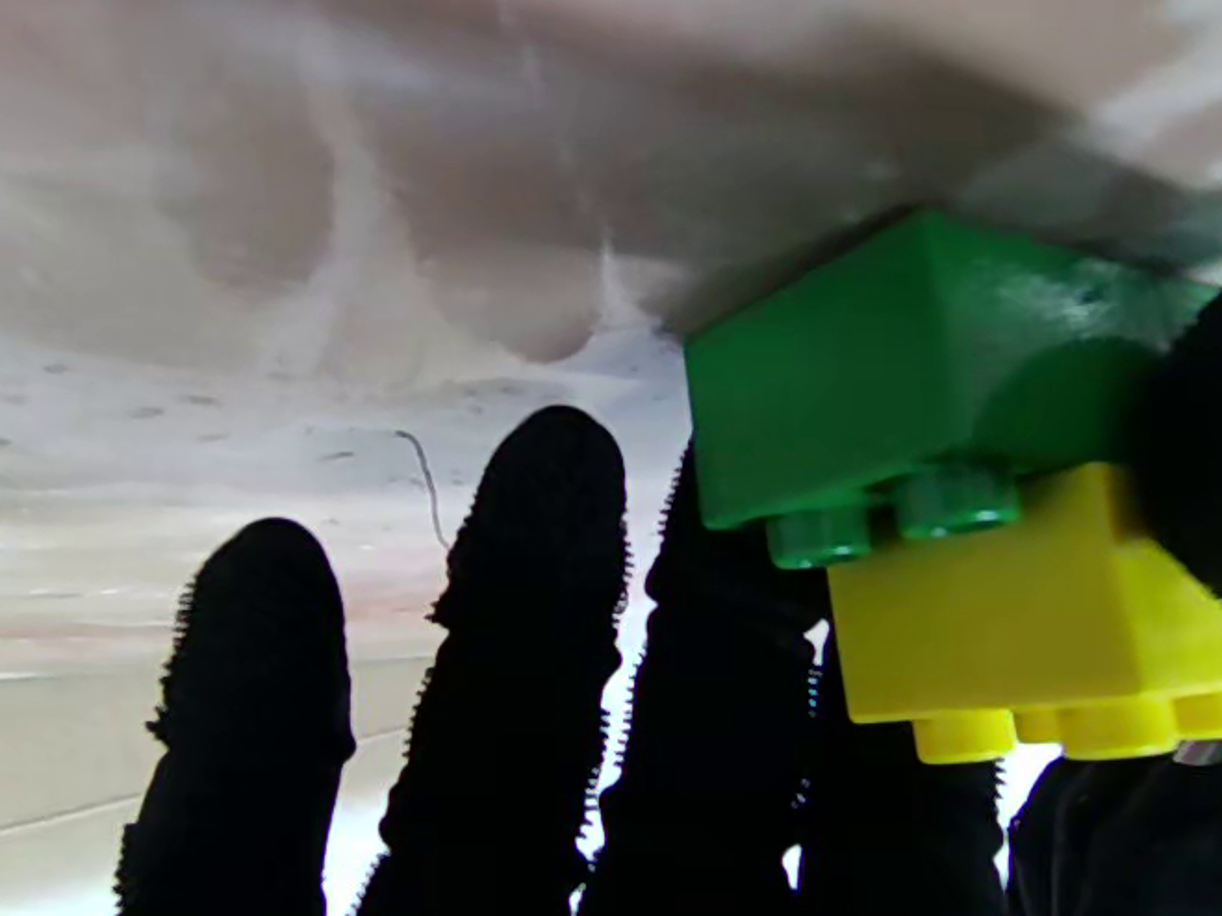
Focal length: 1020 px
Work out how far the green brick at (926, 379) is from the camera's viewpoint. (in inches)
2.9 inches

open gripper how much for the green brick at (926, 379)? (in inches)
0.9 inches

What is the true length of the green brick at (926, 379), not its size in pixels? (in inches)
1.7 inches

